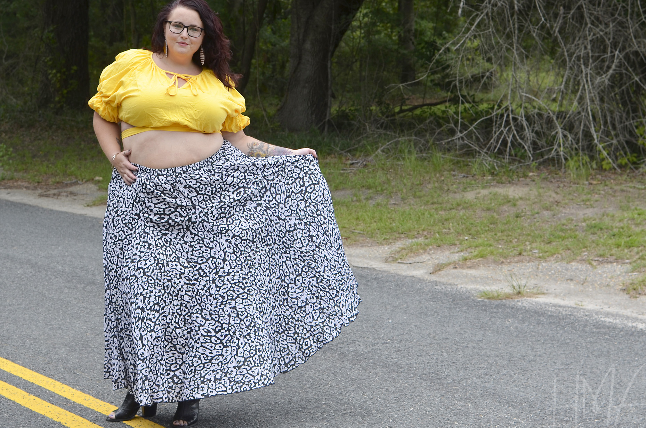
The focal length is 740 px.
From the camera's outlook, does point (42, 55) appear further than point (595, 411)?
Yes

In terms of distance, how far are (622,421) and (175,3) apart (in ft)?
9.68

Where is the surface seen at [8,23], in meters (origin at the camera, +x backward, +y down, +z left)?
(-28.73, -7.50, 12.35)

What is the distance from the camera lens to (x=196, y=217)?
11.0 ft

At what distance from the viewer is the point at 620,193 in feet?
31.0

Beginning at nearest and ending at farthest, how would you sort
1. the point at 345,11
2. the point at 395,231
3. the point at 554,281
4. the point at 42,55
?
1. the point at 554,281
2. the point at 395,231
3. the point at 345,11
4. the point at 42,55

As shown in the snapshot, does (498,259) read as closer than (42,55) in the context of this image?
Yes

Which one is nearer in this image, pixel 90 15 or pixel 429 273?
pixel 429 273

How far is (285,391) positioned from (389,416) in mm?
629

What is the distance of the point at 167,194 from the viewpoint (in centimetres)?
331

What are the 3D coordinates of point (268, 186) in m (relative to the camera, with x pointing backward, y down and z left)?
(-3.58, -0.13, 0.26)

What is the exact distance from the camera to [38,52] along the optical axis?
1905 cm

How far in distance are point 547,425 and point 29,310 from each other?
3.69 m

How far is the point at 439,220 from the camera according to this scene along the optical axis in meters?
8.49

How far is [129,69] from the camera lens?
3.41 metres

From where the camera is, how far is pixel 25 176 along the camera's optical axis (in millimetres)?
12429

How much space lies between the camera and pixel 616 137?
11.1m

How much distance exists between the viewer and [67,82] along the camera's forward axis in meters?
18.3

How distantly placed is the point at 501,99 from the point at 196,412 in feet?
27.8

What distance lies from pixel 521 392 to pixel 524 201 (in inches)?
216

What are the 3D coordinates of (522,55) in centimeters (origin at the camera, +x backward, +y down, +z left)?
(-1070, -230, -289)

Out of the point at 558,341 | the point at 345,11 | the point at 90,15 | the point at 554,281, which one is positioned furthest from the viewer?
the point at 90,15

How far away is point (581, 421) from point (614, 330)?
1.57 metres
